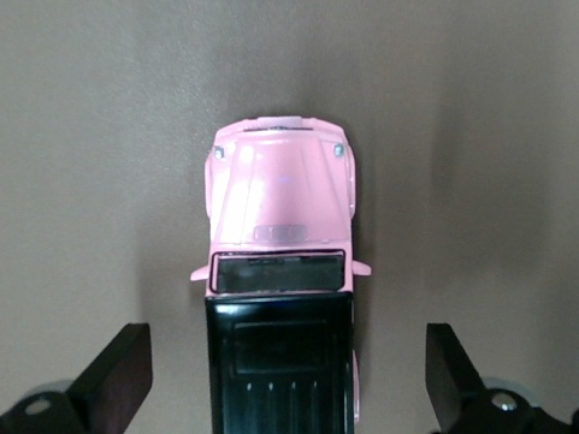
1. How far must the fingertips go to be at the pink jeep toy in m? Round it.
0.04
